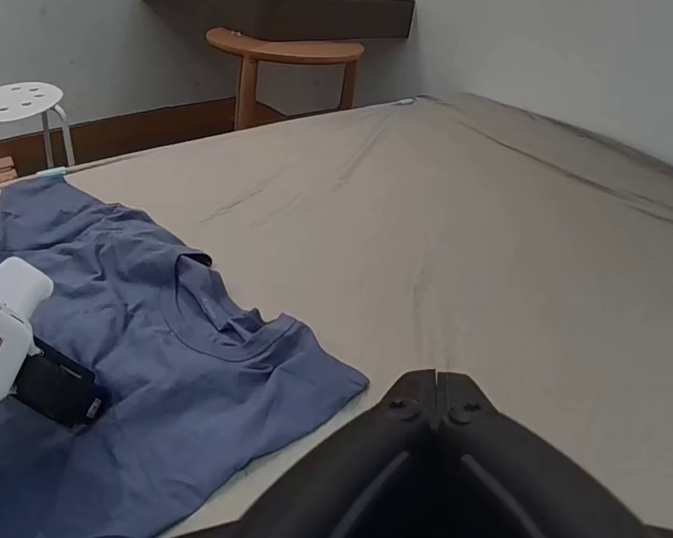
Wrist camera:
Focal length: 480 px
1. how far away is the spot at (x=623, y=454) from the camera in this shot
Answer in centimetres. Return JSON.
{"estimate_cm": 38.7}
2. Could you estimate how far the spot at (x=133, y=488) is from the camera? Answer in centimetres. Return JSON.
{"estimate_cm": 34.5}
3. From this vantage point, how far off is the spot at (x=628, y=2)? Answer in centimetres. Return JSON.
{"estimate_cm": 94.3}
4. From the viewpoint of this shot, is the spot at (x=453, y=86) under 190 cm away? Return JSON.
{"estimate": true}
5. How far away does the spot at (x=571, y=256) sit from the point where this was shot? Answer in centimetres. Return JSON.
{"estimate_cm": 66.8}
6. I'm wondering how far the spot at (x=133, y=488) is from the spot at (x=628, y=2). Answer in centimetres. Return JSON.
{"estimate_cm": 139.2}
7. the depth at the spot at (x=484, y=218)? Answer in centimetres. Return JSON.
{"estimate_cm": 74.4}
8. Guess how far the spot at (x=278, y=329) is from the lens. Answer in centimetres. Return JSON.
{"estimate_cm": 46.1}
